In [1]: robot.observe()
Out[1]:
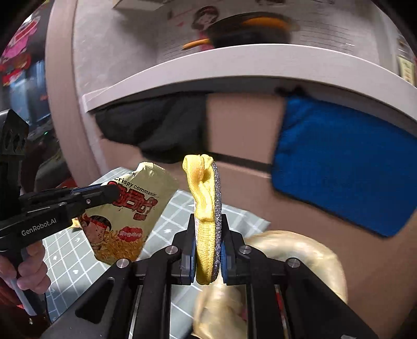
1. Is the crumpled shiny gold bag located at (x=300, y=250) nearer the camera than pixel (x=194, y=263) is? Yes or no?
No.
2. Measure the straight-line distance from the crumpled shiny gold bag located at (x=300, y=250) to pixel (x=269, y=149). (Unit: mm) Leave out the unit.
199
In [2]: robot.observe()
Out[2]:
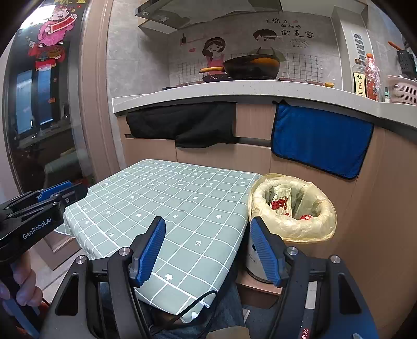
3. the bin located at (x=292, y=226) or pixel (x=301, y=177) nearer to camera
bin located at (x=292, y=226)
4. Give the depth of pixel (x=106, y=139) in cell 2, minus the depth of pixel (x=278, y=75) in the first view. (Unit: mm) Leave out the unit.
695
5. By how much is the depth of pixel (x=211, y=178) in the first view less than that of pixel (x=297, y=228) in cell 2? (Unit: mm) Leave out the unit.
215
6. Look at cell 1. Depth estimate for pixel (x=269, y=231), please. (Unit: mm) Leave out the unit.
271
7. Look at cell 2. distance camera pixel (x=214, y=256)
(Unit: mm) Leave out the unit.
281
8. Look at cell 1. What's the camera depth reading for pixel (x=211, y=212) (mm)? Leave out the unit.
84
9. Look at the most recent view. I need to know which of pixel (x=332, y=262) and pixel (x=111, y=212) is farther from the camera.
pixel (x=111, y=212)
